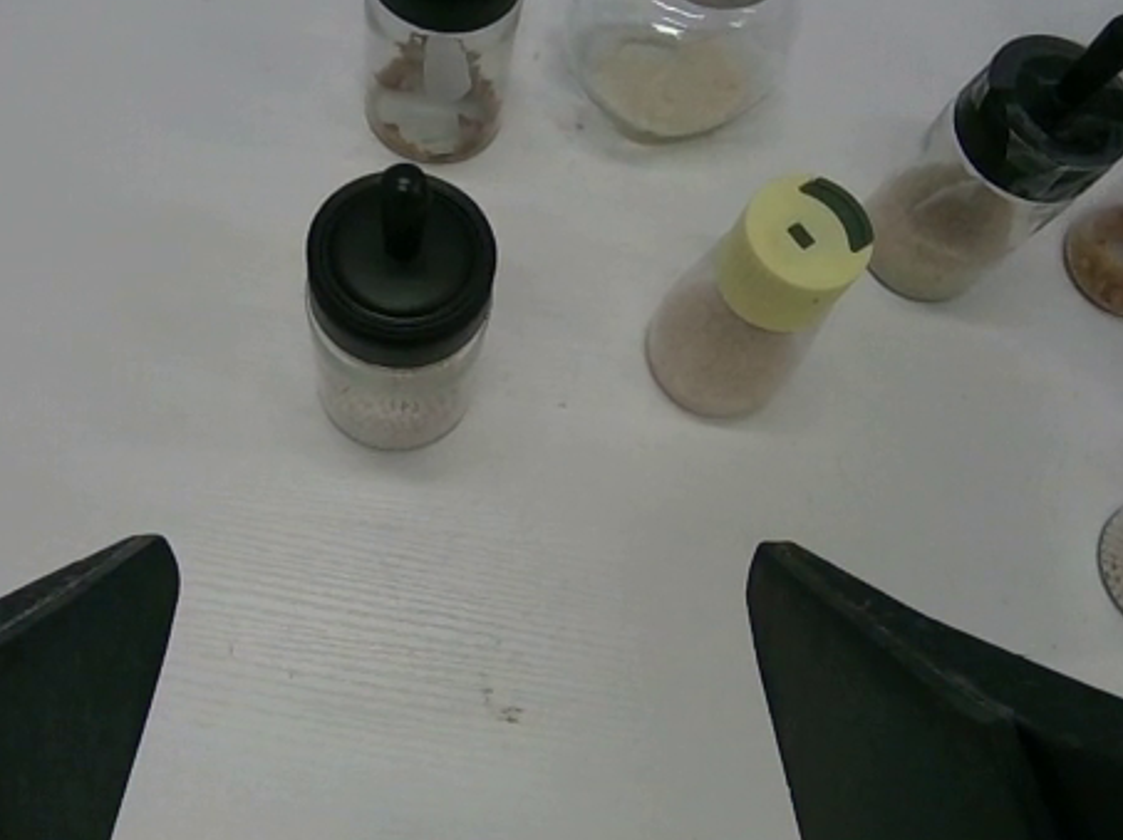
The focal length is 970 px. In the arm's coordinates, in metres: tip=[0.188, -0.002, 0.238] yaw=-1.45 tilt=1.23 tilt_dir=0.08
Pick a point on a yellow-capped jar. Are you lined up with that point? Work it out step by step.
Yellow-capped jar: pixel (737, 320)
Spot straight below the gripper: (408, 697)
Error right in the image ~ 0.112 m
Error up in the image ~ 0.129 m
Image right, in the arm's axes = (cos(yaw), sin(yaw)) = (cos(-1.45), sin(-1.45)) = (0.121, -0.993)
Image up, in the arm's axes = (-sin(yaw), cos(yaw)) = (0.993, 0.121)
Move = error right * image right + error up * image up = 0.112 * (0.121, -0.993) + 0.129 * (0.993, 0.121) = (0.142, -0.096) m
Target = tip + move = (0.188, -0.002) + (0.142, -0.096) = (0.330, -0.098) m
Length of the move = sqrt(0.142**2 + (-0.096)**2) = 0.171 m
Lined up (within 0.02 m)? 0.171 >= 0.02, so no
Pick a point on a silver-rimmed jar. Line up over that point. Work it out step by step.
Silver-rimmed jar: pixel (682, 11)
Spot straight below the gripper: (408, 697)
Error right in the image ~ 0.097 m
Error up in the image ~ 0.262 m
Image right, in the arm's axes = (cos(yaw), sin(yaw)) = (cos(-1.45), sin(-1.45)) = (0.121, -0.993)
Image up, in the arm's axes = (-sin(yaw), cos(yaw)) = (0.993, 0.121)
Move = error right * image right + error up * image up = 0.097 * (0.121, -0.993) + 0.262 * (0.993, 0.121) = (0.272, -0.065) m
Target = tip + move = (0.188, -0.002) + (0.272, -0.065) = (0.460, -0.067) m
Length of the move = sqrt(0.272**2 + (-0.065)**2) = 0.280 m
Lined up before the move (within 0.02 m)? 0.280 >= 0.02, so no
